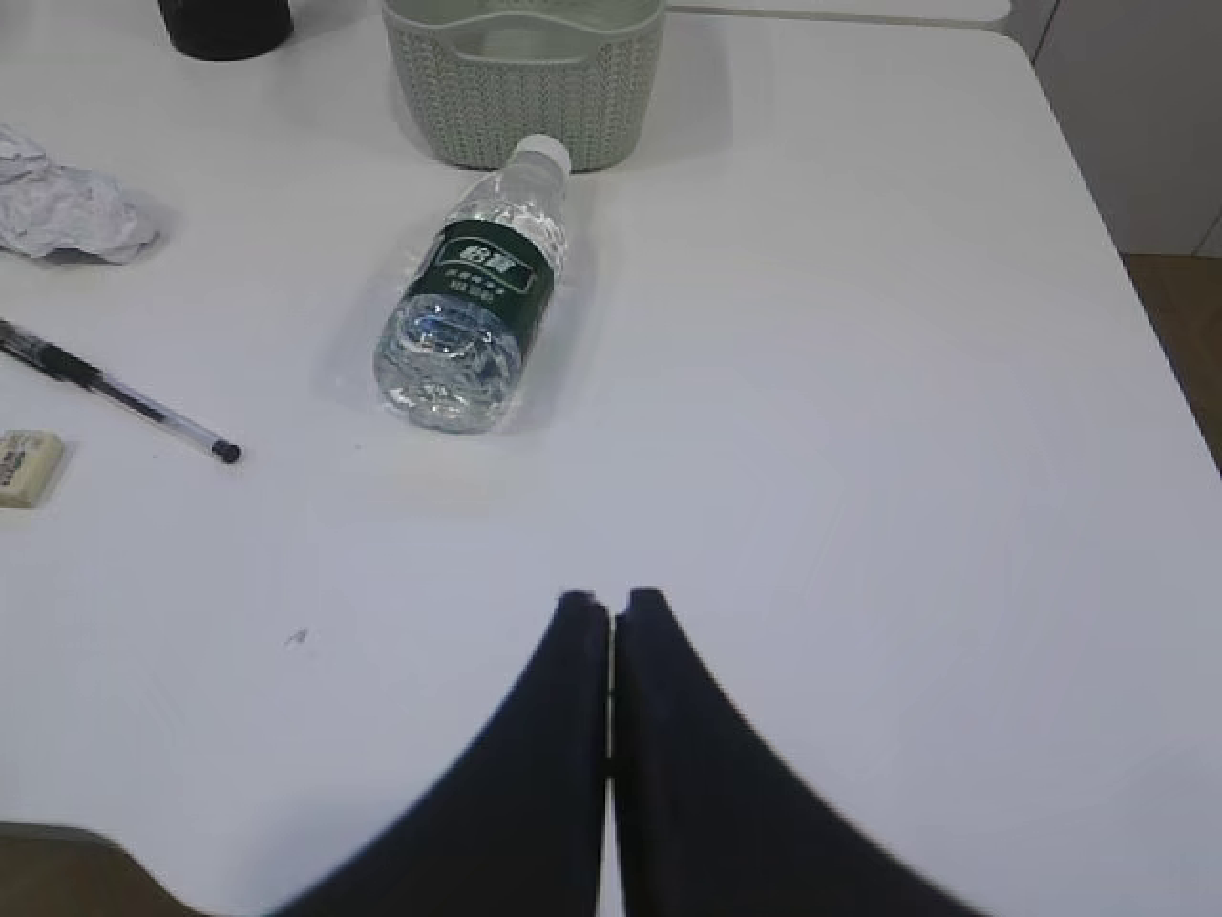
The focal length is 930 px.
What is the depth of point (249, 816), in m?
0.317
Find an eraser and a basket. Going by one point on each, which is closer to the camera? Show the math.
Eraser: pixel (25, 469), depth ~ 38.8 cm
Basket: pixel (527, 77), depth ~ 49.1 cm
Depths: 38.8 < 49.1
Closer to the camera: eraser
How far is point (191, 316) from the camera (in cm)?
46.5
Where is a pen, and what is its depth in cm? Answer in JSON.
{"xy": [117, 396], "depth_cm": 42.5}
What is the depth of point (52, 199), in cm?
46.3
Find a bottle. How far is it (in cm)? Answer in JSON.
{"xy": [476, 304], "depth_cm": 39.9}
